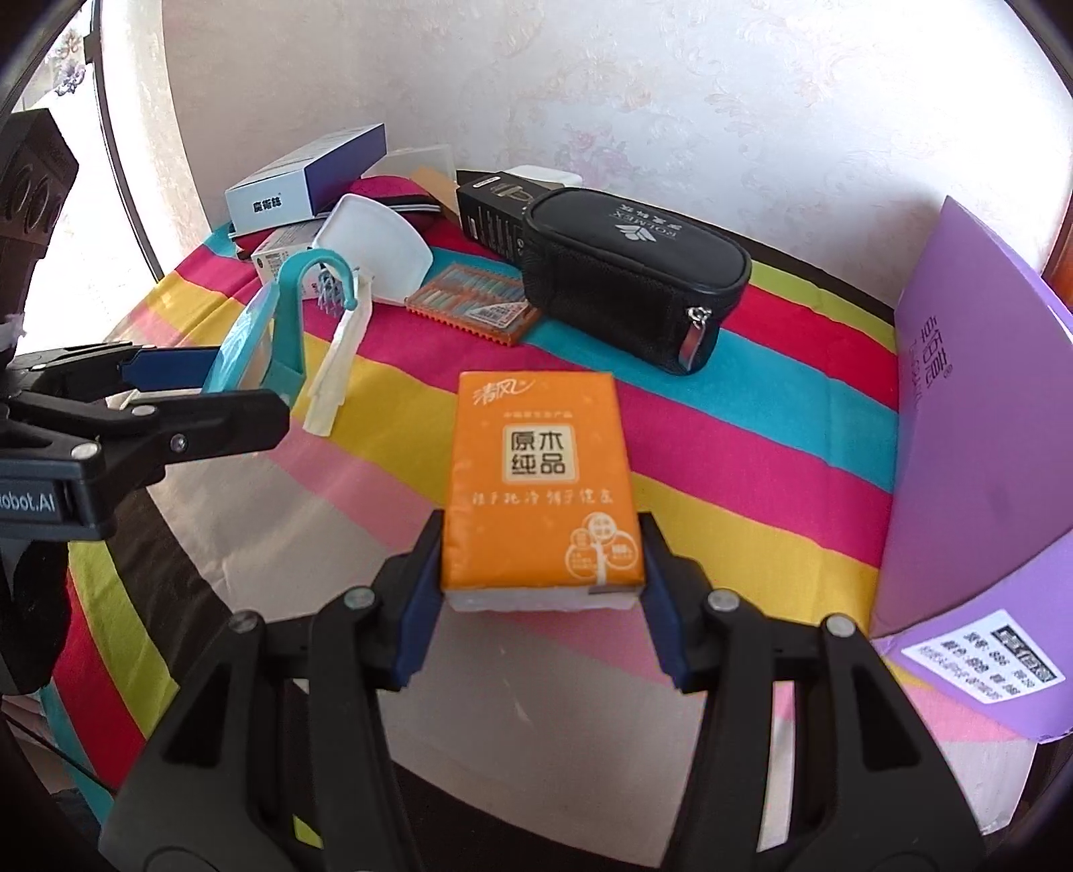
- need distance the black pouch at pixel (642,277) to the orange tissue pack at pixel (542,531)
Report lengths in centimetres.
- 10.2 cm
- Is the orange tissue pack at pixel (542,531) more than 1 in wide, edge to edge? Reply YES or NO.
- YES
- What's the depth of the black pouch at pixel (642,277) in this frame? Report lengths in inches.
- 5.8 in
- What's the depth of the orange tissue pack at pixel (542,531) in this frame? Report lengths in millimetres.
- 96 mm
